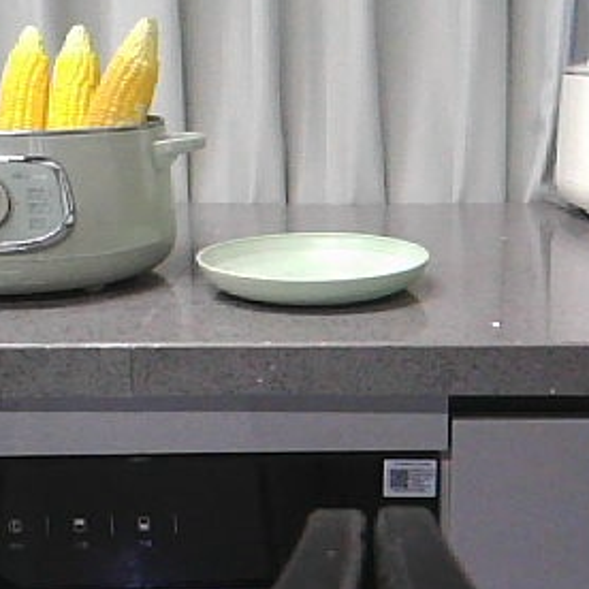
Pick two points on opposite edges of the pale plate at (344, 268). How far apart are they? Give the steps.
Actual span ≈ 17.8 cm
Edges: (201, 268), (423, 268)
Span in pixels = 423 - 201 = 222 px
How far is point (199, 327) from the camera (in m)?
0.784
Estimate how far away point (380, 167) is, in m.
1.348
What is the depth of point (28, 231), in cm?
80.8
